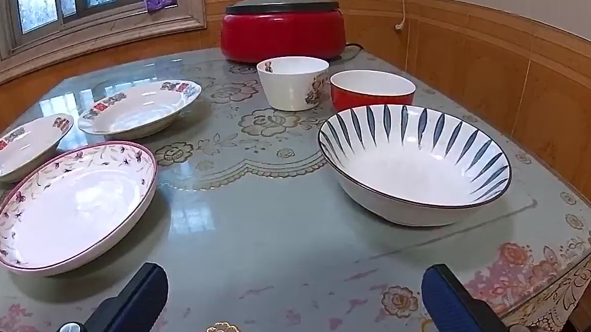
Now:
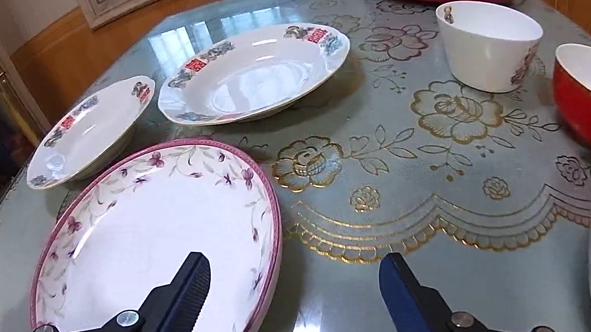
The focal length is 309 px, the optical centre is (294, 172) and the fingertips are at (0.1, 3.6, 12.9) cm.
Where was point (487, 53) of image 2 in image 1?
[285, 84]
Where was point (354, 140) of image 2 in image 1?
[200, 141]
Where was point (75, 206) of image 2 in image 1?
[19, 188]
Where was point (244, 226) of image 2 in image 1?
[136, 180]
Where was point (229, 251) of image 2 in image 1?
[127, 193]
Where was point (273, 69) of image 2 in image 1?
[151, 110]
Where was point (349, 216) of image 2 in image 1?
[195, 173]
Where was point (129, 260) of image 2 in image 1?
[63, 209]
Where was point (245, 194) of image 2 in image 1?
[137, 165]
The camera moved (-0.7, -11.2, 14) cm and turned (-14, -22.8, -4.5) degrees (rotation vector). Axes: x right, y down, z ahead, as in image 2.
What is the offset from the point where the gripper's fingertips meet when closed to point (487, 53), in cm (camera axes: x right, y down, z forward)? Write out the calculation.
Same point in image 1: (285, 84)
Lens distortion: too large to triangulate
Estimated depth ≈ 21.2 cm
Right of the camera ≈ 16.5 cm
Down from the camera ≈ -10.2 cm
Offset = (right, down, depth) - fingertips = (16.5, -10.2, 21.2) - (0.1, 3.6, 12.9) = (16.4, -13.8, 8.3) cm
Between the fingers? no
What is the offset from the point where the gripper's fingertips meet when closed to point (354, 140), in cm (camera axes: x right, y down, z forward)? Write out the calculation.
Same point in image 1: (200, 141)
Lens distortion: small
Corrected for the turn = (200, 141) rotated by (14, 22.8, 4.5) degrees = (330, 60)
Shift in y = 60 - 140 = -80 px
Pixels from centre = 60 - 172 = -112 px
Depth = (focal length × move down - pixels from centre × move ahead) / shift = (309 × (-11.2) - (-112) × 14) / (-80) = (-3460.8 - (-1568)) / (-80) = -1892.8 / (-80) = 23.7 cm
Right of the camera = (x - centre x) × depth / focal length = (354 - 294) × 23.7 / 309 = 4.6 cm
Down from the camera = (y - centre y) × depth / focal length = (140 - 172) × 23.7 / 309 = -2.5 cm
Offset = (right, down, depth) - fingertips = (4.6, -2.5, 23.7) - (0.1, 3.6, 12.9) = (4.5, -6.1, 10.8) cm
Between the fingers? no
